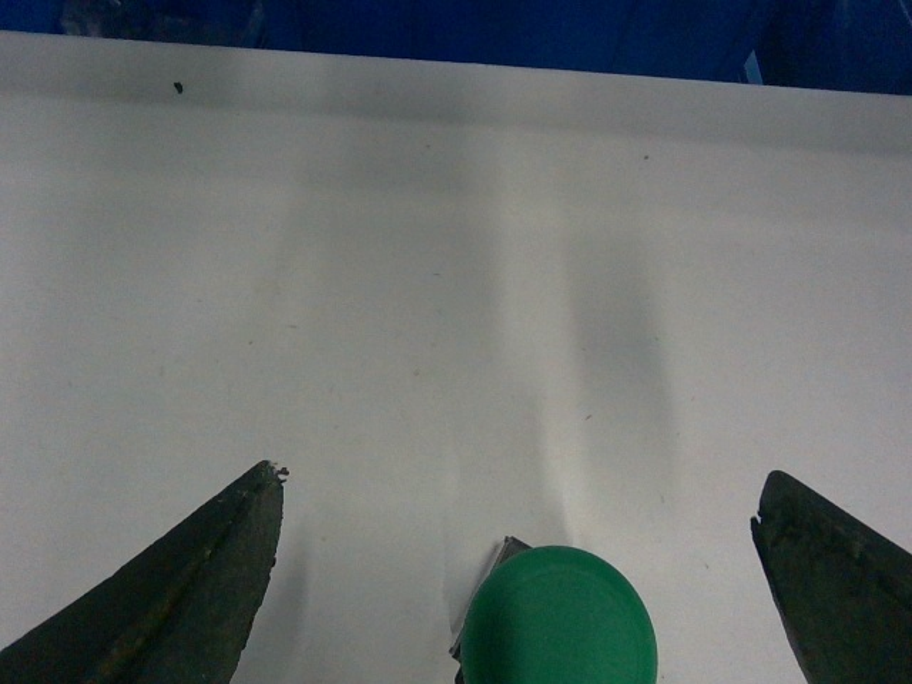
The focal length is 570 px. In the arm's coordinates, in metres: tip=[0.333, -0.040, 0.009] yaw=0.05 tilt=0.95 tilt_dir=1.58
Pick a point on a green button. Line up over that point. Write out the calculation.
Green button: at (560, 622)
Going straight down, the gripper lands at: (476, 541)
Error right in the picture ≈ 0.009 m
Error up in the picture ≈ -0.022 m
Picture right, in the arm's axes = (cos(yaw), sin(yaw)) = (cos(0.05), sin(0.05)) = (0.999, 0.050)
Picture up, in the arm's axes = (-sin(yaw), cos(yaw)) = (-0.050, 0.999)
Move = error right · picture right + error up · picture up = 0.009 · (0.999, 0.050) + (-0.022) · (-0.050, 0.999) = (0.010, -0.022) m
New position = tip + move = (0.333, -0.040) + (0.010, -0.022) = (0.343, -0.062) m
Distance to move = √(0.010² + (-0.022)²) = 0.024 m
Lined up to begin with (within 0.02 m)? 0.024 ≥ 0.02, so no
